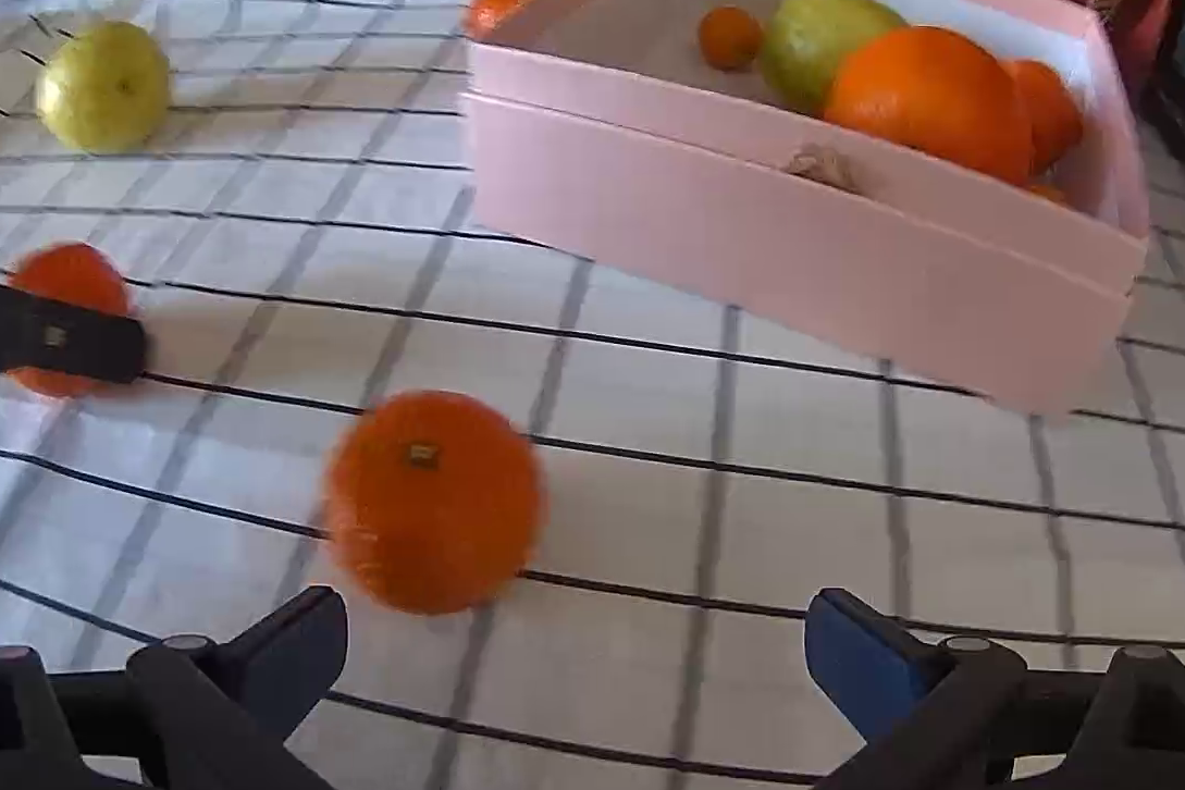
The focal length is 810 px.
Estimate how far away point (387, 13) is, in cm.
39.8
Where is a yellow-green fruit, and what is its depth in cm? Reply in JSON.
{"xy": [105, 82], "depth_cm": 28.0}
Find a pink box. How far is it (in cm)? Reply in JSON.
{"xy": [606, 142], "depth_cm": 22.1}
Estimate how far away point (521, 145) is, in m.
0.236
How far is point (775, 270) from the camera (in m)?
0.226
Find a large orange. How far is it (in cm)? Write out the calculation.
Pixel: (431, 485)
Endpoints: (353, 426), (511, 577)
Size in pixels = √((511 − 353)² + (577 − 426)²) = 219 px
True size ≈ 4.6 cm
Depth = focal length × true size / size in pixels = 810 × 4.6 / 219 = 17.0 cm
